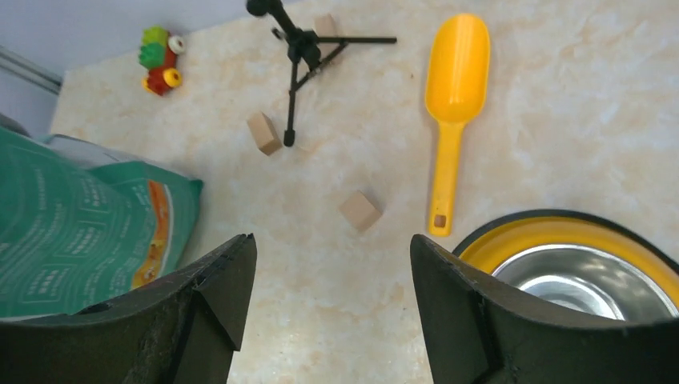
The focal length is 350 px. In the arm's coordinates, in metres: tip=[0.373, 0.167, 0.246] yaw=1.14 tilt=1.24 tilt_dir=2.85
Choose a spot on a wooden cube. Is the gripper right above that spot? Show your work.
Wooden cube: pixel (361, 214)
Where the gripper would land: (417, 286)
Error right in the image ≈ -0.048 m
Error up in the image ≈ 0.073 m
Image right, in the arm's axes = (cos(yaw), sin(yaw)) = (cos(1.14), sin(1.14)) = (0.418, 0.909)
Image up, in the arm's axes = (-sin(yaw), cos(yaw)) = (-0.909, 0.418)
Move = error right × image right + error up × image up = -0.048 × (0.418, 0.909) + 0.073 × (-0.909, 0.418) = (-0.086, -0.013) m
Goal = tip + move = (0.373, 0.167) + (-0.086, -0.013) = (0.287, 0.154) m
Distance to move = √((-0.086)² + (-0.013)²) = 0.087 m
Lined up (within 0.02 m)? 0.087 ≥ 0.02, so no
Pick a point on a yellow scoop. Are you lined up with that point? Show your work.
Yellow scoop: pixel (460, 50)
Where the gripper would land: (417, 286)
Error right in the image ≈ 0.070 m
Error up in the image ≈ 0.225 m
Image right, in the arm's axes = (cos(yaw), sin(yaw)) = (cos(1.14), sin(1.14)) = (0.418, 0.909)
Image up, in the arm's axes = (-sin(yaw), cos(yaw)) = (-0.909, 0.418)
Move = error right × image right + error up × image up = 0.070 × (0.418, 0.909) + 0.225 × (-0.909, 0.418) = (-0.175, 0.158) m
Goal = tip + move = (0.373, 0.167) + (-0.175, 0.158) = (0.198, 0.325) m
Distance to move = √((-0.175)² + 0.158²) = 0.236 m
Lined up (within 0.02 m)? 0.236 ≥ 0.02, so no
